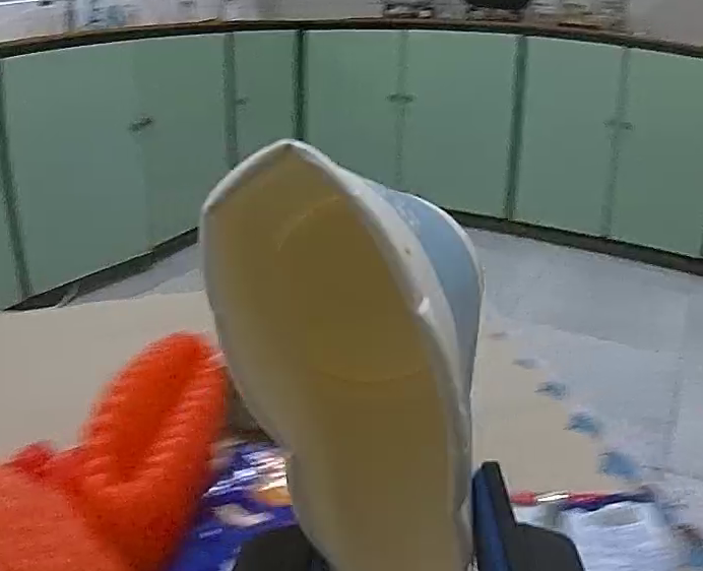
(1) Work out how far point (389, 451) is from the camera's viewpoint. Report lengths in cm. Reply in plain English.
Solution: Its depth is about 7.8 centimeters.
(2) Which one's further back, point (77, 520) or point (555, 536)? Reply in plain English.
Solution: Farther: point (77, 520)
(3) What's the z-distance of point (231, 218) from the camera (cm)? Reply in plain English.
Solution: The depth is 7.1 centimeters.
(4) Is point (684, 441) less than 210 centimeters out from the lens?
Solution: yes
(5) Give an estimate of the distance between point (684, 441) and point (33, 496). Report lengths in cm. Reply in plain English.
Solution: 122.2 centimeters
(6) Depth to point (33, 496), please. Report lengths in cm. Reply in plain English.
Solution: About 18.2 centimeters.
(7) Measure point (389, 451) to point (555, 536), straight line. Report lengths in cm. Reply in plain English.
Solution: Straight line: 3.4 centimeters.
